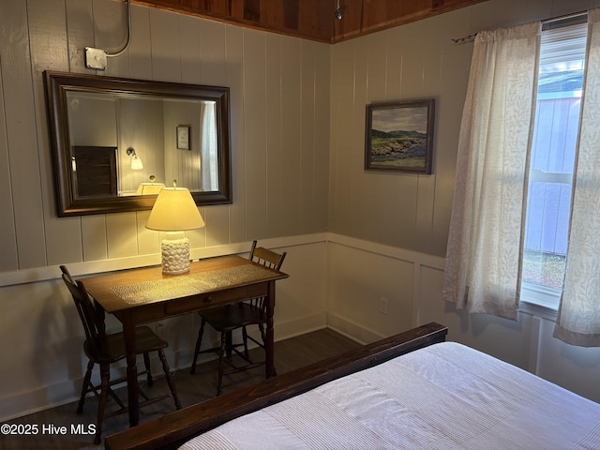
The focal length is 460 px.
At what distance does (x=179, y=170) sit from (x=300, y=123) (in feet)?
3.42

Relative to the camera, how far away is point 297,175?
3.53 m

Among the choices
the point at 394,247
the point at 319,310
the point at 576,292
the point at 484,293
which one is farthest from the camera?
the point at 319,310

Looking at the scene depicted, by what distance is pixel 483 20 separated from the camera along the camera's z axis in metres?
2.57

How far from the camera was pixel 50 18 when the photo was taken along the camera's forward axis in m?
2.42

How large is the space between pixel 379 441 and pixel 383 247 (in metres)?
2.05

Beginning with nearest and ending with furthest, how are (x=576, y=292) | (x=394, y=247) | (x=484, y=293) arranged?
(x=576, y=292) < (x=484, y=293) < (x=394, y=247)

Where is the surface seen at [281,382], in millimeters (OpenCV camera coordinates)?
(-68, 586, 1715)

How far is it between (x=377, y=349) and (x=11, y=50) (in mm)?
2316

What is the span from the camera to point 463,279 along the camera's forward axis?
265 centimetres

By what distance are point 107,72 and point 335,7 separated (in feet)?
5.94

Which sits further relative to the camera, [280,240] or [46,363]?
[280,240]

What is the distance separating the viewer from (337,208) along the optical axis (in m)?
3.69

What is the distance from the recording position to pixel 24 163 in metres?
2.45

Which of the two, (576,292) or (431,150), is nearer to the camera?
(576,292)

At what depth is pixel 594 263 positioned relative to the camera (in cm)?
213

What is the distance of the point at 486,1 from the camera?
254cm

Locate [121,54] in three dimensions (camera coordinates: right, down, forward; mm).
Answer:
(-1021, -972, 2643)

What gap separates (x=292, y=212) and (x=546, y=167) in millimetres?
1774

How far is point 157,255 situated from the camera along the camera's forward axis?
2926 millimetres

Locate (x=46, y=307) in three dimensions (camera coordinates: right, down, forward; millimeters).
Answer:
(-1427, 461, 2602)

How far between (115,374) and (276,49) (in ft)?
7.93
